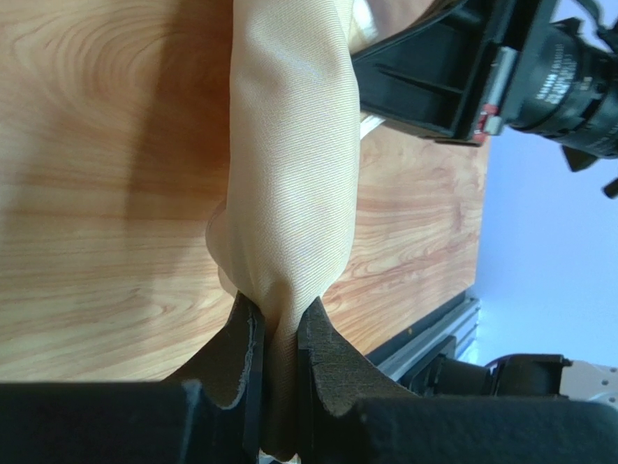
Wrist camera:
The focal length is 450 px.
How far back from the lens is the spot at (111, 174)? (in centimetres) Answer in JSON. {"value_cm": 15.5}
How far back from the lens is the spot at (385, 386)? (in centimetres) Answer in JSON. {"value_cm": 7.3}
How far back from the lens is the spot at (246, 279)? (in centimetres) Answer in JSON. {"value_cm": 11.6}
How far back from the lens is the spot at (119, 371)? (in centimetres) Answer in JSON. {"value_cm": 16.6}
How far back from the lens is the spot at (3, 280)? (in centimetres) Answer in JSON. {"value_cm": 12.7}
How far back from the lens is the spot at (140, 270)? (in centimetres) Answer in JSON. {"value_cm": 17.0}
